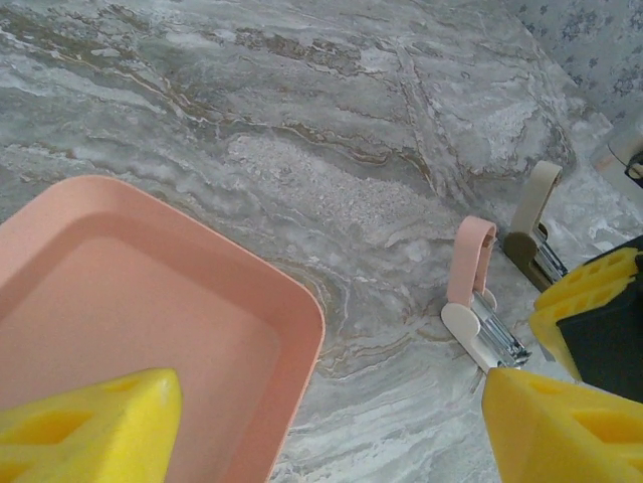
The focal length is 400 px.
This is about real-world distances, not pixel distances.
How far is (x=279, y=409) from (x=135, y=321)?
3.21 inches

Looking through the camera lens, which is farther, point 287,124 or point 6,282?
point 287,124

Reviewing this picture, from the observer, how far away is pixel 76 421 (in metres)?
0.069

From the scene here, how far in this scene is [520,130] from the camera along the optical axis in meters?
0.428

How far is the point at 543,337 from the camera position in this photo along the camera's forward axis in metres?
0.214

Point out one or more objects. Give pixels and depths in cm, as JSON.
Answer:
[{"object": "salmon-pink tray", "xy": [291, 302], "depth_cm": 19.2}]

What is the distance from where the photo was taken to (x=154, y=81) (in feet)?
0.858

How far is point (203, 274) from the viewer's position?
0.204 metres

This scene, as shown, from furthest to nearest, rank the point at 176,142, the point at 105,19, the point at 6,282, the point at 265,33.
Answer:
the point at 265,33
the point at 105,19
the point at 176,142
the point at 6,282

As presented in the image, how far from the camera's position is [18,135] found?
208 millimetres

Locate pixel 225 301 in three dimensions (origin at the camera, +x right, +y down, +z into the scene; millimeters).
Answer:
(-54, 31, 210)

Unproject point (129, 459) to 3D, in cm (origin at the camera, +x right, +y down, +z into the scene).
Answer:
(-3.6, 4.0, 7.2)

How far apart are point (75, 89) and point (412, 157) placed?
24.4 cm

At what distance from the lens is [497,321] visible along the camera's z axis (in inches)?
9.98

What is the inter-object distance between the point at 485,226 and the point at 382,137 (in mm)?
141

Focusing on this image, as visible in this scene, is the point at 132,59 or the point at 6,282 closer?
the point at 6,282

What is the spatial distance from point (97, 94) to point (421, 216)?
23.3 centimetres

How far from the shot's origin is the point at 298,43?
0.343m
